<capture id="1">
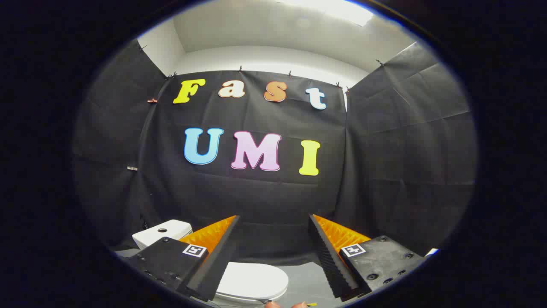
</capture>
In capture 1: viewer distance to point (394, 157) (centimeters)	64.2
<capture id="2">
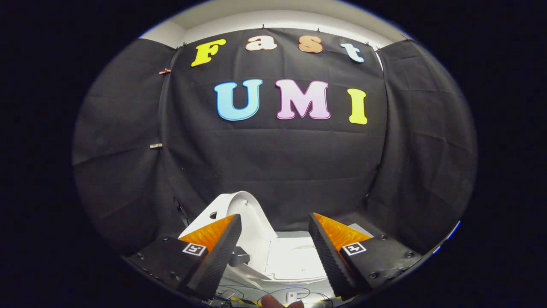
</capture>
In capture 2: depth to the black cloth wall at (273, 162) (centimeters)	93.3
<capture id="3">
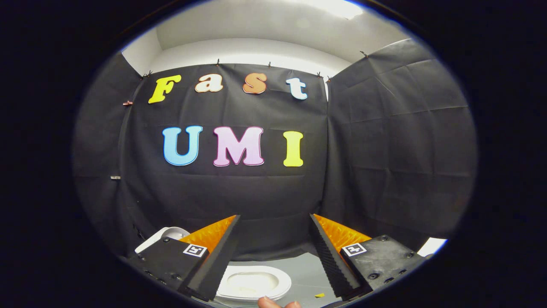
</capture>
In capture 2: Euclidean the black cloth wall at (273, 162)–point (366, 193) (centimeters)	97.0
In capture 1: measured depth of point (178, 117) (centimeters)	87.9
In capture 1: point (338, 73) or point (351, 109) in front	point (351, 109)
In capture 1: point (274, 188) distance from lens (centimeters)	98.6
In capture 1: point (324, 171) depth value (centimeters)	105.0
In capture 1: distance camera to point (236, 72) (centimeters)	103.2
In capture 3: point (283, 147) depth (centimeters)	103.1
